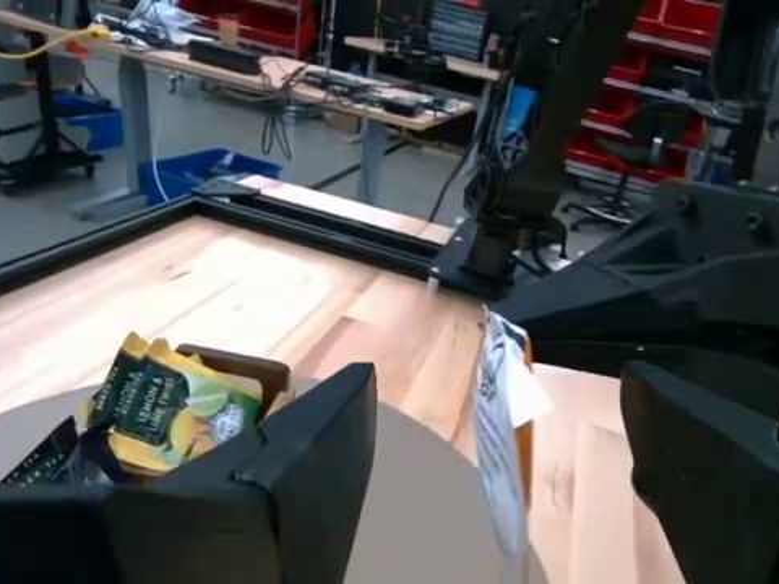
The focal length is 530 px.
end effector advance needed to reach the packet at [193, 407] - 14.9 cm
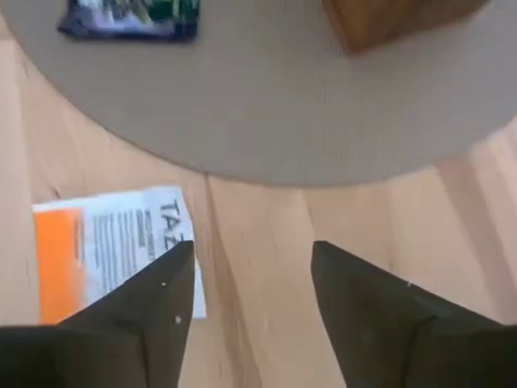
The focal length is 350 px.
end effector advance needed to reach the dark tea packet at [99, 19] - 11.7 cm
